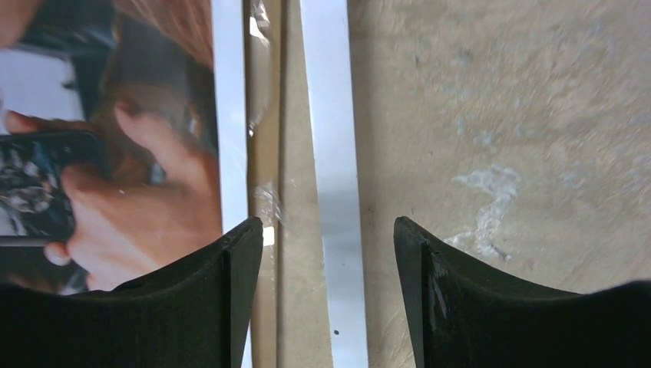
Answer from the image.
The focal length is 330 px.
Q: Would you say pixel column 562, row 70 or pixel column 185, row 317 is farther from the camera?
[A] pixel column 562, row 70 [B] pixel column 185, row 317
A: A
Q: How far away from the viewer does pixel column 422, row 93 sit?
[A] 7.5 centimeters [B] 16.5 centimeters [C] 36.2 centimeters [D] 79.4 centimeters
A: B
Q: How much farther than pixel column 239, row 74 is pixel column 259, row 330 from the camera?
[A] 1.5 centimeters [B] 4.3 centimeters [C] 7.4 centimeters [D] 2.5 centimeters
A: B
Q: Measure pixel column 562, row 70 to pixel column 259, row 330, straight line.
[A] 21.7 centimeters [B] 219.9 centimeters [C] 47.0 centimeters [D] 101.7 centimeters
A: A
